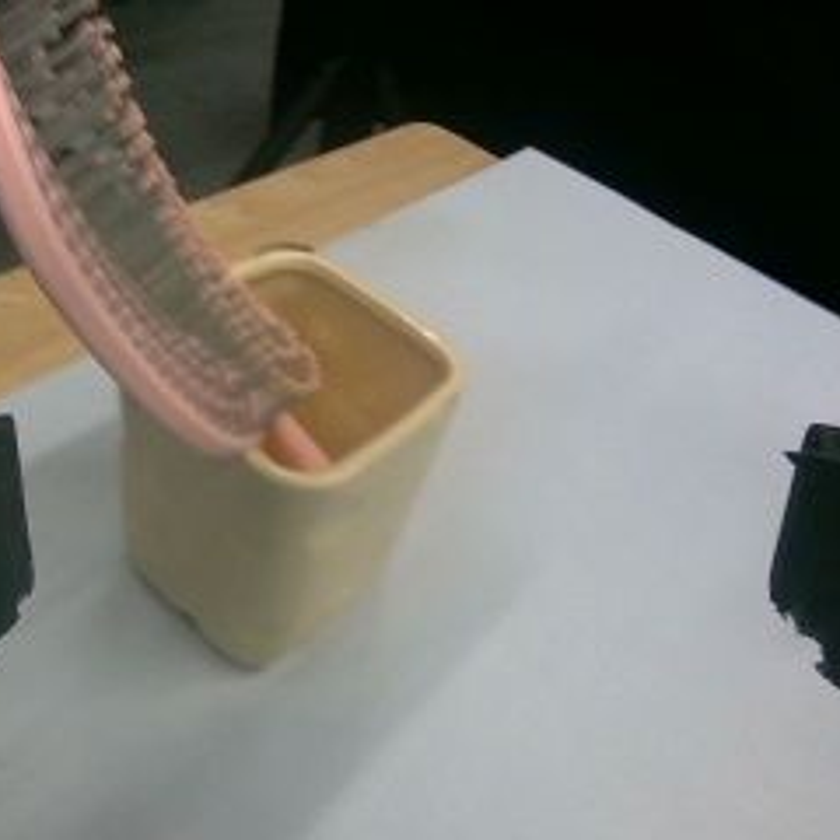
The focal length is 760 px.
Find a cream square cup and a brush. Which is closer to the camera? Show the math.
Cream square cup: at (260, 537), depth: about 20.6 cm
Brush: at (197, 309), depth: about 15.0 cm
Depths: 15.0 < 20.6
Closer: brush
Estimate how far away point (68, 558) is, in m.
0.283
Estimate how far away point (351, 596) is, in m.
0.275
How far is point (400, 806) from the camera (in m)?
0.245
